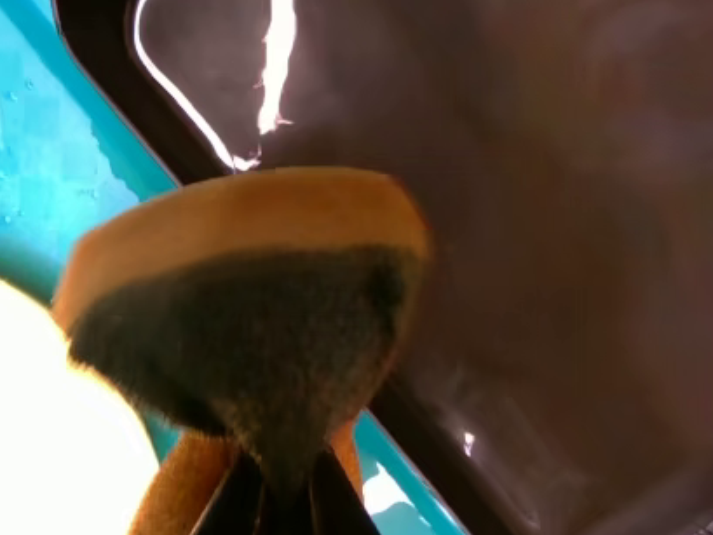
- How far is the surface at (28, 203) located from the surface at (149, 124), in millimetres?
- approximately 48 millimetres
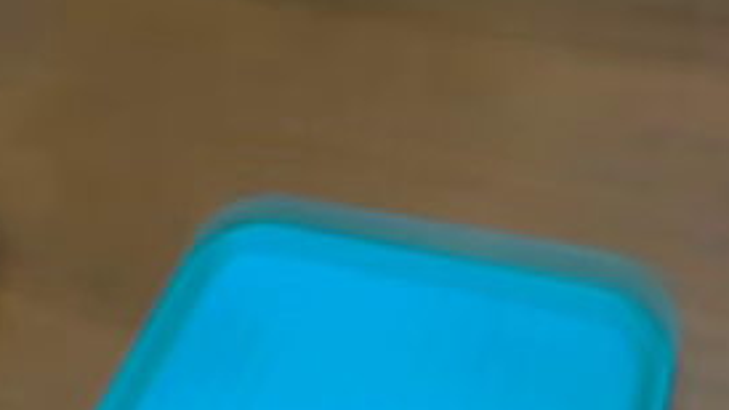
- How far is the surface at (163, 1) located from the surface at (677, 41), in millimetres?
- approximately 459 millimetres
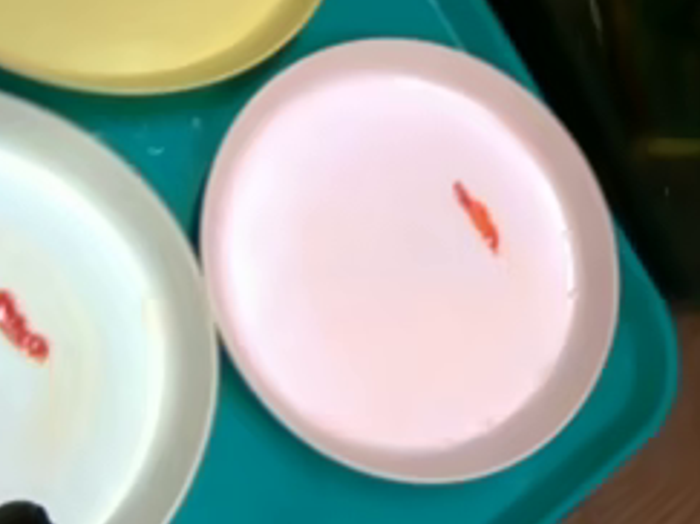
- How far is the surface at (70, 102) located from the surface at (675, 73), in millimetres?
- approximately 299 millimetres
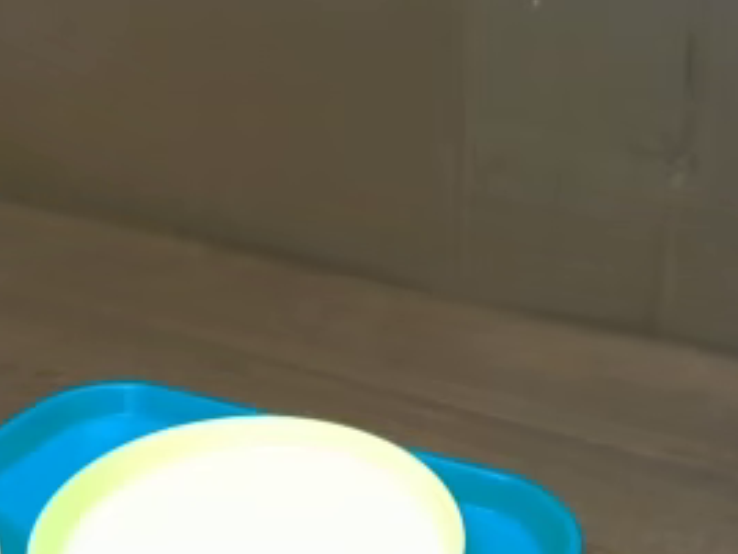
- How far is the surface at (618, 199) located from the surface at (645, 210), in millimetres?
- approximately 20 millimetres
